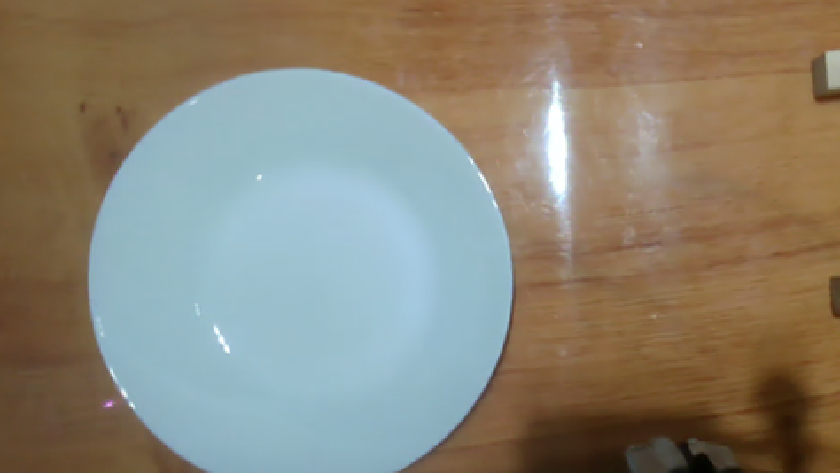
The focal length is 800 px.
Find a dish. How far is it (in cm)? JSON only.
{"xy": [302, 268], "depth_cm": 41.7}
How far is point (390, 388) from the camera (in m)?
0.41
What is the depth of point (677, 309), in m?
0.42
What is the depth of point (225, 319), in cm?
41.4
